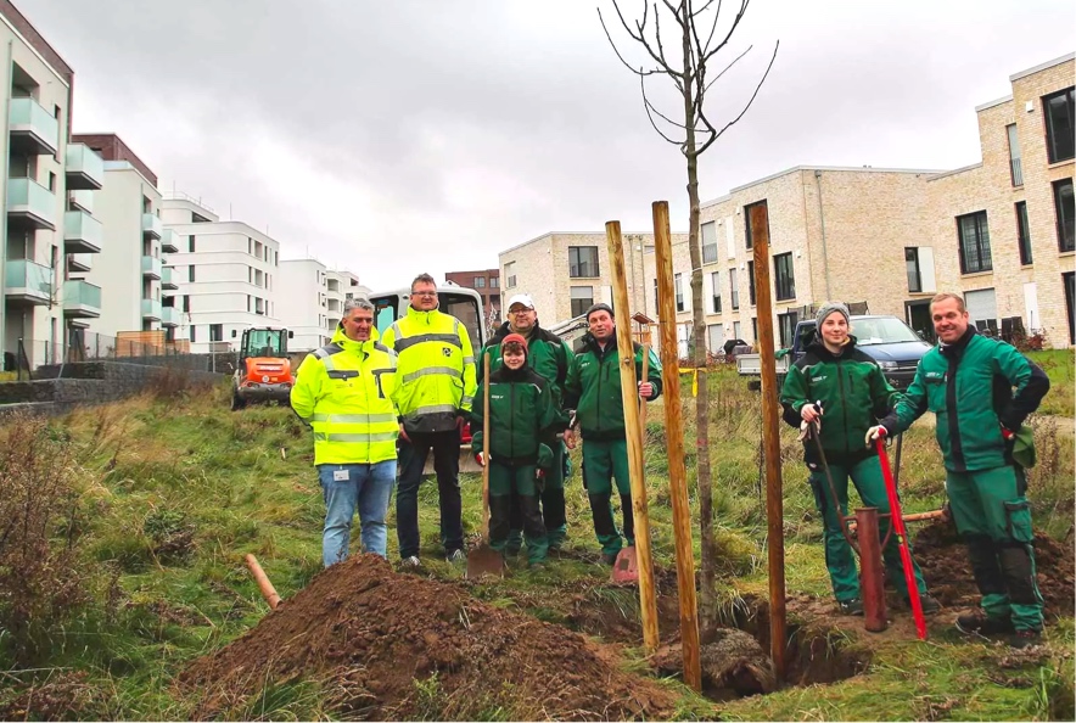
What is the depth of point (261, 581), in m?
4.875
